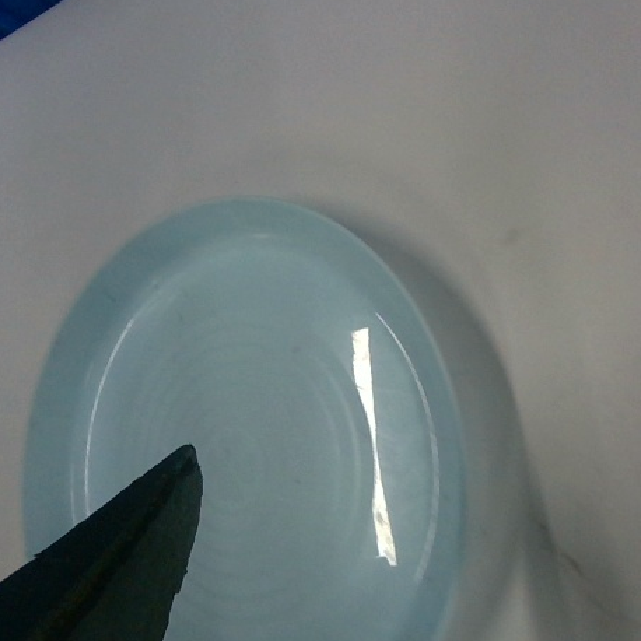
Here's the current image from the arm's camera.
Relative to the hand, does the tray at <247, 441> fall on the left or right?

Left

What advance is still needed to bring the fingertips level with the tray at <247, 441> (metres)?

0.070 m

